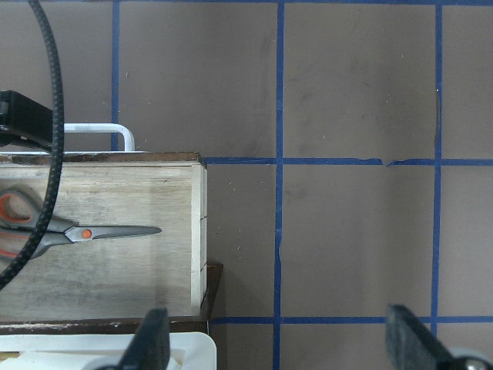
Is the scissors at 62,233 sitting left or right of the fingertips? left
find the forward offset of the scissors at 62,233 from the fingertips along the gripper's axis 229 mm
